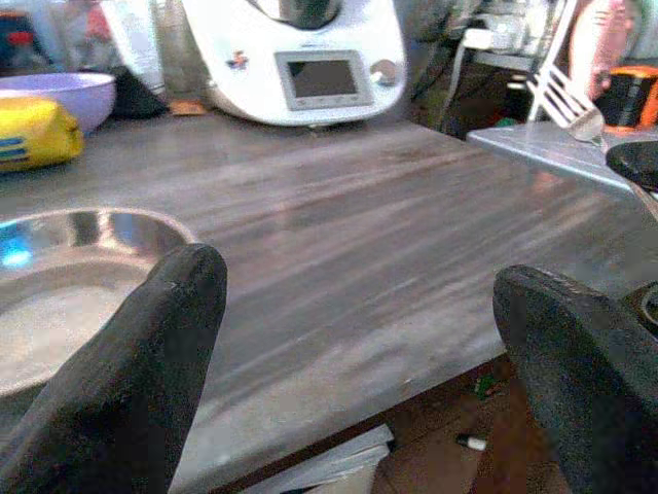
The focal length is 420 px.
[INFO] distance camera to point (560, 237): 0.316 m
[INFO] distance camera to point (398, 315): 0.233 m
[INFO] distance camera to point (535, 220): 0.340 m
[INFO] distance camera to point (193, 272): 0.085 m
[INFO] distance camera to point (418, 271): 0.272 m
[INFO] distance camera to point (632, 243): 0.310 m
